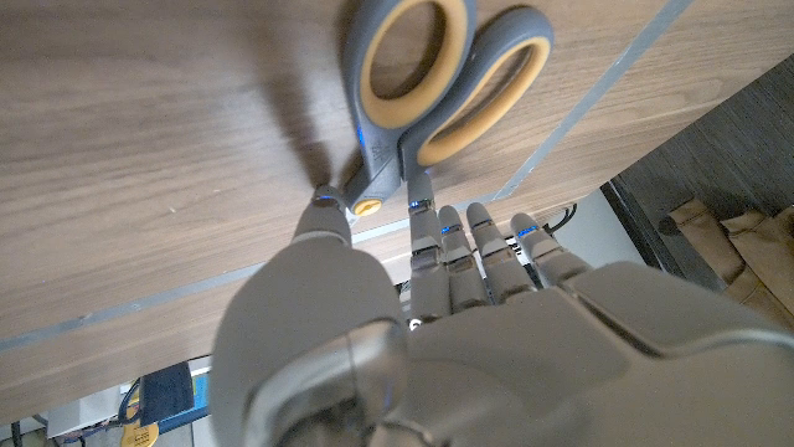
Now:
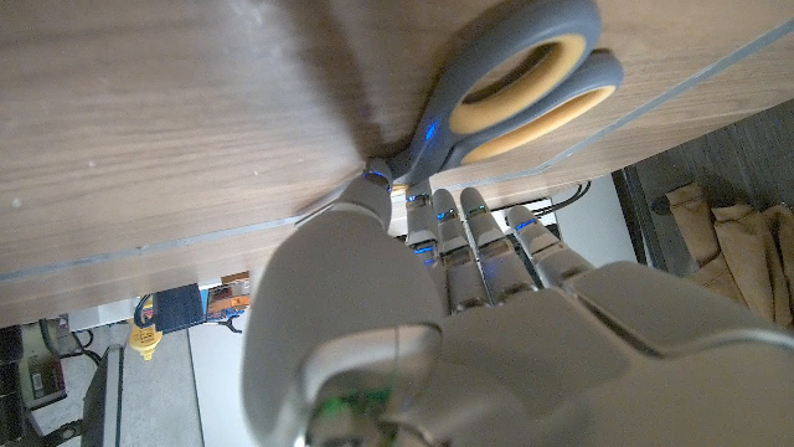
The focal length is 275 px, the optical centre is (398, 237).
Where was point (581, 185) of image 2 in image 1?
[567, 209]
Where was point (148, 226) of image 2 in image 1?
[78, 287]
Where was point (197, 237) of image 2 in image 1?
[147, 300]
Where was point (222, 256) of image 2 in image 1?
[191, 324]
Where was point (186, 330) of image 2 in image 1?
[190, 426]
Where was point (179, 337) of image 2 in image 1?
[181, 435]
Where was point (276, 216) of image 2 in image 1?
[227, 267]
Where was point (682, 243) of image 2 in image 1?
[703, 262]
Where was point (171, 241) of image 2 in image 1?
[118, 307]
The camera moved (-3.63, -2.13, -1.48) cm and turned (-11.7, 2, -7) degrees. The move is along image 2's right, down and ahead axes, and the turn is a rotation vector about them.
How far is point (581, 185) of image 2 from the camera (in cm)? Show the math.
Match in image 1: (567, 209)
Lens distortion: small
With the camera's turn undone = (567, 209) rotated by (11.7, -2, 7) degrees = (565, 173)
Disparity in x = 565 - 581 = -16 px
Pixels from centre = 565 - 398 = 167 px
Depth = (focal length * move right - pixels from centre * move ahead) / disparity = (275 * (-3.63) - 167 * (-1.48)) / (-16) = (-998.25 - (-247.16)) / (-16) = -751.09 / (-16) = 46.9 cm
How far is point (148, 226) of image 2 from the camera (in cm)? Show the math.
Match in image 1: (78, 287)
Lens distortion: small
With the camera's turn undone = (78, 287) rotated by (11.7, -2, 7) degrees = (55, 190)
Disparity in x = 55 - 148 = -93 px
Pixels from centre = 55 - 398 = -343 px
Depth = (focal length * move right - pixels from centre * move ahead) / disparity = (275 * (-3.63) - (-343) * (-1.48)) / (-93) = (-998.25 - 507.64) / (-93) = -1505.89 / (-93) = 16.2 cm
